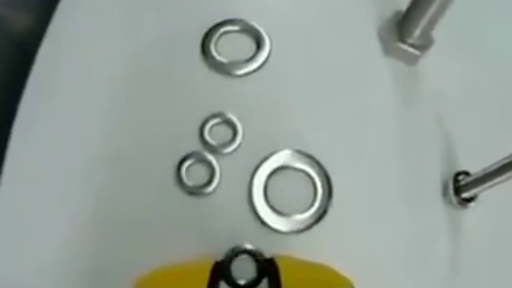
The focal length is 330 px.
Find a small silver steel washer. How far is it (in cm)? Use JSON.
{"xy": [221, 119], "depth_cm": 15.2}
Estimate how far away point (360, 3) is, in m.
0.188
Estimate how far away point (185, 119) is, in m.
0.153
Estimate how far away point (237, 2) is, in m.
0.186
